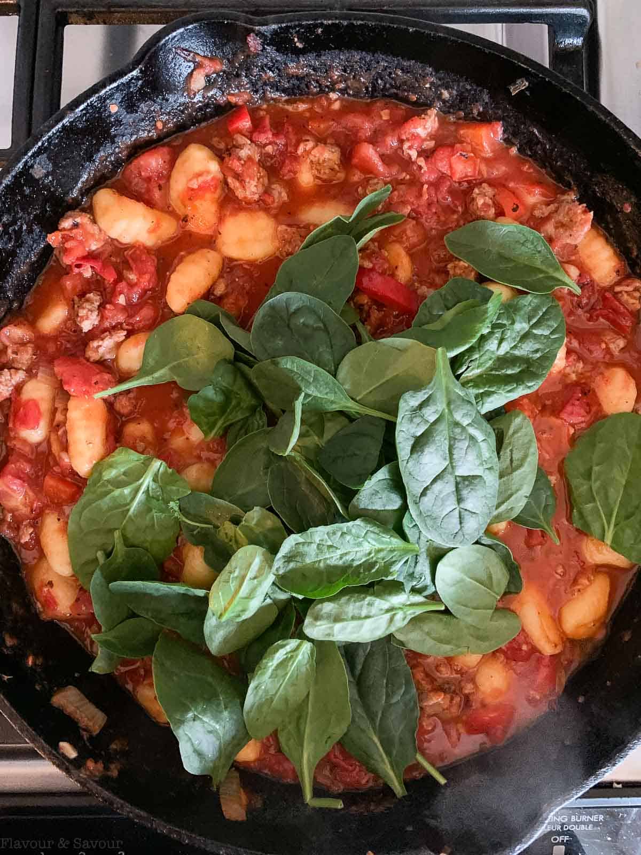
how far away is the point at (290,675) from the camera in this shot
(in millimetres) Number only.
381

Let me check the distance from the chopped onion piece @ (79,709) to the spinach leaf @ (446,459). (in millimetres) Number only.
173

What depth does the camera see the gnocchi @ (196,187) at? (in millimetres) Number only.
428

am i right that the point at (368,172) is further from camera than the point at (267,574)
yes

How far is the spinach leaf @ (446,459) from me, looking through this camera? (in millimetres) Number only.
372

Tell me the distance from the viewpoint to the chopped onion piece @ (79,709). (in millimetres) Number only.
428

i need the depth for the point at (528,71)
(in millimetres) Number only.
417

